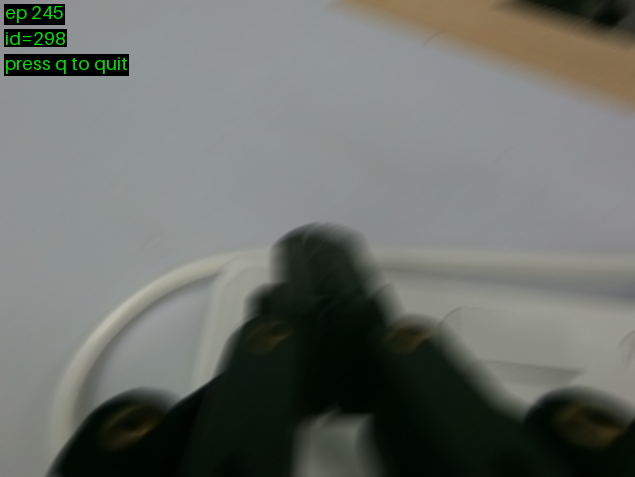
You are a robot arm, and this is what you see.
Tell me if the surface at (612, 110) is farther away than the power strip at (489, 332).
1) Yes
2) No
1) Yes
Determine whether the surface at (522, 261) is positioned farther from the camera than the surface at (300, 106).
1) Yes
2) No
2) No
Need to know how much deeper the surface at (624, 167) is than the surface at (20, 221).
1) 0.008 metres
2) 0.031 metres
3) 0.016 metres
2) 0.031 metres
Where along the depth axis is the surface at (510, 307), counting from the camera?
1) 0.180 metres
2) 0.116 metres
2) 0.116 metres
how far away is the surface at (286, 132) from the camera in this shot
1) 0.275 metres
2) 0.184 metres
2) 0.184 metres
